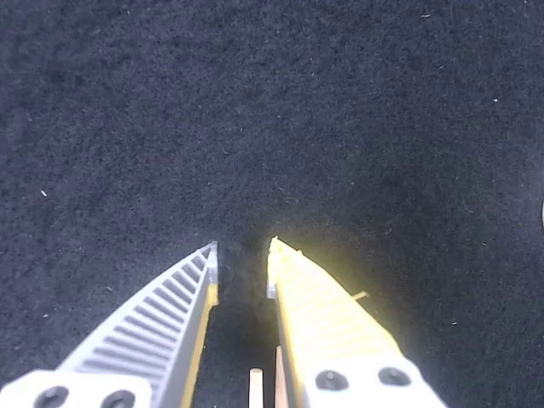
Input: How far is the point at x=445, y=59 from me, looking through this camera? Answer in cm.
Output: 16.4 cm
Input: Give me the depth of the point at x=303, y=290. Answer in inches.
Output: 4.1 in
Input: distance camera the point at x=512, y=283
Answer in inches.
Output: 6.5 in
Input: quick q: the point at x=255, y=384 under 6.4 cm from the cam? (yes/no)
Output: no
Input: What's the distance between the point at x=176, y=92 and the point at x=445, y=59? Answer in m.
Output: 0.113 m
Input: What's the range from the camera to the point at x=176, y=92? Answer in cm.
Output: 14.5 cm
